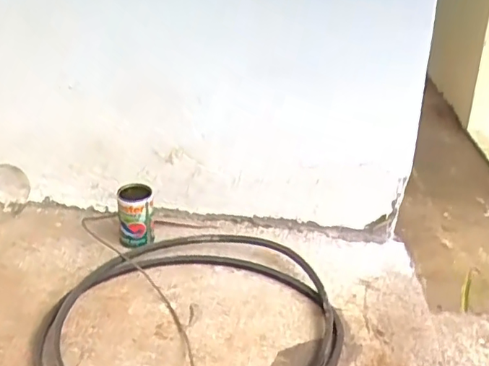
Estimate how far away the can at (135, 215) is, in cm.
82.2
